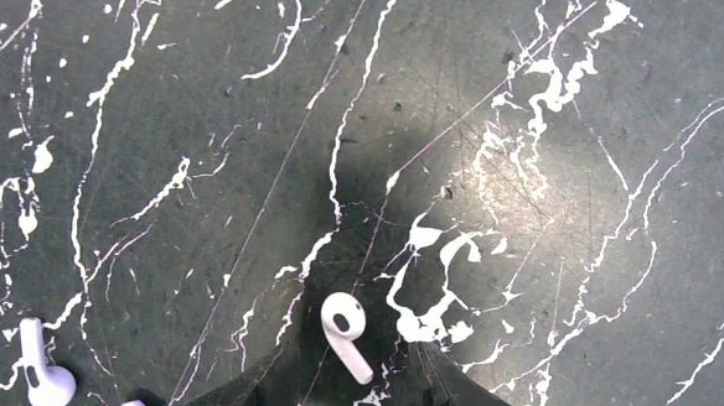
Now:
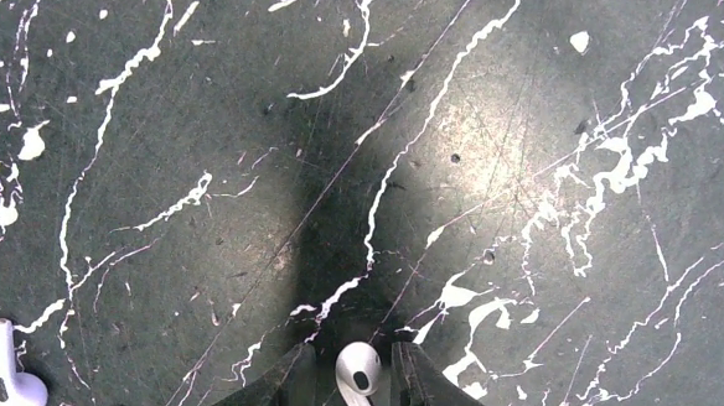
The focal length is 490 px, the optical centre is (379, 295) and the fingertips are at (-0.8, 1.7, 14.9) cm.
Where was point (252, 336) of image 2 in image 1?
[244, 303]
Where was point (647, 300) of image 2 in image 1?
[612, 212]
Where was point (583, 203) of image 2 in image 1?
[525, 127]
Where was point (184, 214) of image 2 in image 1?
[171, 198]
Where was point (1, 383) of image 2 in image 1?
[33, 370]
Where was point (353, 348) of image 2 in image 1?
[334, 297]
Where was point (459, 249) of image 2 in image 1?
[417, 190]
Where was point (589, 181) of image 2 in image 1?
[526, 105]
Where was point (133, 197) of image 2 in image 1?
[127, 190]
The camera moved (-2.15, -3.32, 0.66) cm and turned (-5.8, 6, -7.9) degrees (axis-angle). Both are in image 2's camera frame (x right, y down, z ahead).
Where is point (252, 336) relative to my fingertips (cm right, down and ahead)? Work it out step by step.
Match in image 1: (244, 303)
Lens distortion: small
Corrected for the turn = (244, 303) rotated by (5.8, -6, 7.9) degrees = (190, 230)
Disparity in y = 230 − 336 = -106 px
Pixels from centre = 230 − 295 = -65 px
Depth = (focal length × move down − pixels from centre × move ahead) ÷ disparity = (490 × (-3.32) − (-65) × 0.66) ÷ (-106) = (-1626.8 − (-42.9)) ÷ (-106) = -1583.9 ÷ (-106) = 14.9 cm
Right of the camera = (x − centre x) × depth ÷ focal length = (252 − 379) × 14.9 ÷ 490 = -3.9 cm
Down from the camera = (y − centre y) × depth ÷ focal length = (336 − 295) × 14.9 ÷ 490 = 1.2 cm
Offset = (right, down, depth) − fingertips = (-3.9, 1.2, 14.9) − (-0.8, 1.7, 14.9) = (-3.1, -0.5, 0.0) cm
If I closed now, would that point be between the fingertips? maybe
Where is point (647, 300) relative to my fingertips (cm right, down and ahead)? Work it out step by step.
Match in image 1: (612, 212)
Lens distortion: small
Corrected for the turn = (612, 212) rotated by (5.8, -6, 7.9) degrees = (568, 194)
Disparity in y = 194 − 300 = -106 px
Pixels from centre = 194 − 295 = -101 px
Depth = (focal length × move down − pixels from centre × move ahead) ÷ disparity = (490 × (-3.32) − (-101) × 0.66) ÷ (-106) = (-1626.8 − (-66.66)) ÷ (-106) = -1560.14 ÷ (-106) = 14.7 cm
Right of the camera ≈ 8.2 cm
Down from the camera ≈ 0.1 cm
Offset = (right, down, depth) − fingertips = (8.2, 0.1, 14.7) − (-0.8, 1.7, 14.9) = (9.0, -1.6, -0.2) cm
If I closed now, would that point be between the fingertips? no
